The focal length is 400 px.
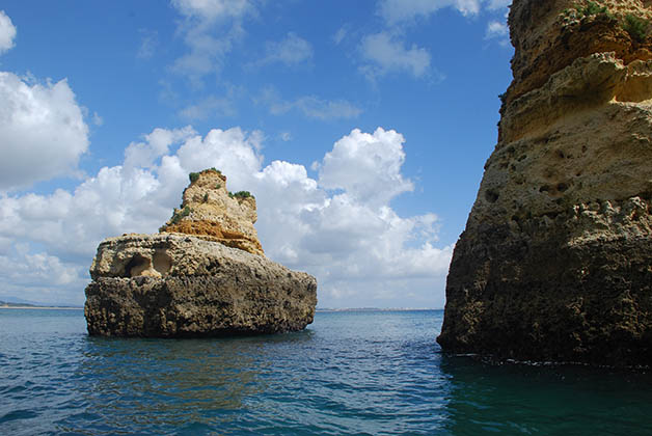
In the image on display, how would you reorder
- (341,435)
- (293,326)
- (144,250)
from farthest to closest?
1. (293,326)
2. (144,250)
3. (341,435)

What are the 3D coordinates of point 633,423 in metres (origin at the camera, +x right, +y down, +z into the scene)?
(5.33, 3.55, 6.94)

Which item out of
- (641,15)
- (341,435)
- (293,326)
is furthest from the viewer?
(293,326)

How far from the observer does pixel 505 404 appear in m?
8.32

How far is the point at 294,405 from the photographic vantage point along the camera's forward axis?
8766mm

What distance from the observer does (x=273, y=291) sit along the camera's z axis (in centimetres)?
2542

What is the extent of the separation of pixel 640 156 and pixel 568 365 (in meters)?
6.33

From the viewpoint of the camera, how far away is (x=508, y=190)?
14305 mm

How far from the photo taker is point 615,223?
11102 mm

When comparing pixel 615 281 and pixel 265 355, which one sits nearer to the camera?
pixel 615 281

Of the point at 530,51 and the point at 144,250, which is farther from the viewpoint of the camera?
the point at 144,250

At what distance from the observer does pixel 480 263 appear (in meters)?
14.1

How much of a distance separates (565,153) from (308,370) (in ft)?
36.7

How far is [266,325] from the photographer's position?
80.2ft

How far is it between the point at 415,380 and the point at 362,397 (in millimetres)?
2392

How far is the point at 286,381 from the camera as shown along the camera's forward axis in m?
11.3

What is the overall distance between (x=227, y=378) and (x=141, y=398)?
8.89ft

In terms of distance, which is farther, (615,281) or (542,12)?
(542,12)

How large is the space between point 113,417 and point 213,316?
544 inches

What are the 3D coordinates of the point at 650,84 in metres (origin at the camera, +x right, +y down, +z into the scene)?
(10.65, -4.38, 13.15)

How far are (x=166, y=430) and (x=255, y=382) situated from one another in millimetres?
4180

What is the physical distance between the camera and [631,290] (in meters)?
10.4

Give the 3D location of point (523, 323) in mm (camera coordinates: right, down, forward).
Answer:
(6096, 3248, 12344)
